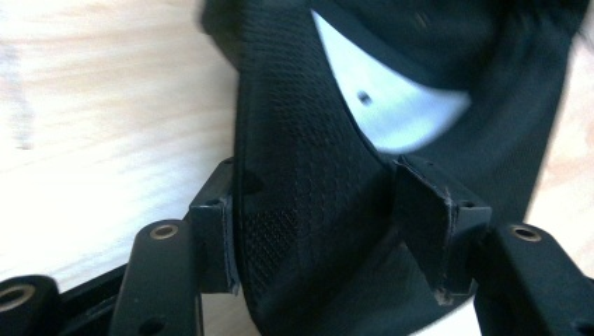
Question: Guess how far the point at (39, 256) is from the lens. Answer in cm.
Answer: I'd say 12.6 centimeters.

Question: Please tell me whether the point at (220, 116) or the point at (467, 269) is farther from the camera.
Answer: The point at (220, 116), I'd say.

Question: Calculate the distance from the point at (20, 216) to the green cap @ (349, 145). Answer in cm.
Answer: I don't see a green cap.

